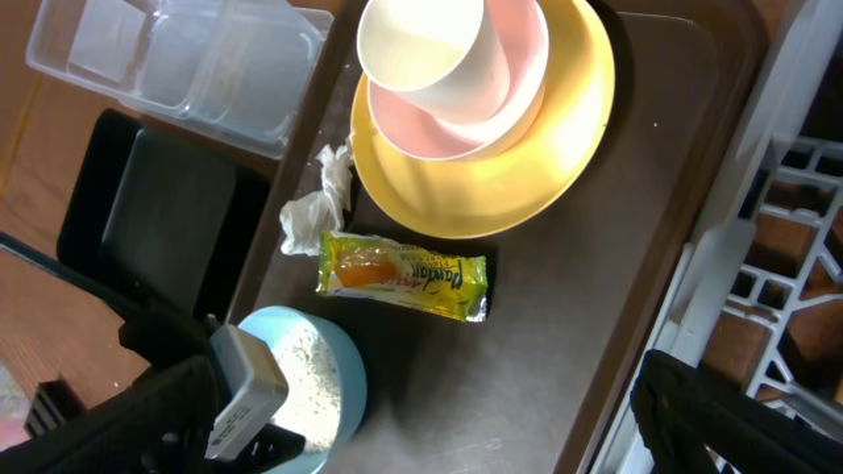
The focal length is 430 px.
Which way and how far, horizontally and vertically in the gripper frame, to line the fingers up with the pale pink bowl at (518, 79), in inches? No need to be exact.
2 in to the right, 2 in up
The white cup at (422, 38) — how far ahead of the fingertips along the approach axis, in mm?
approx. 184 mm
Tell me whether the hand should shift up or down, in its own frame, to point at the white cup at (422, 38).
up
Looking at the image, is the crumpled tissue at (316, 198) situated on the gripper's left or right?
left
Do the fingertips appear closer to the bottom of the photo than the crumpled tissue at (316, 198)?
yes
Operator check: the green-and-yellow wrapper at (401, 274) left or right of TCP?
left
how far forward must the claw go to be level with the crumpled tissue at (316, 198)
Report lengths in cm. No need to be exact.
approx. 24 cm
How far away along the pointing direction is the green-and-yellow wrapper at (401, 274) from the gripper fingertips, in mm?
approx. 194 mm
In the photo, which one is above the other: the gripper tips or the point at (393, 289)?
the point at (393, 289)
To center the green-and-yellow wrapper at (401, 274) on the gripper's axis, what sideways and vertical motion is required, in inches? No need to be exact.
1 in to the left, 3 in down
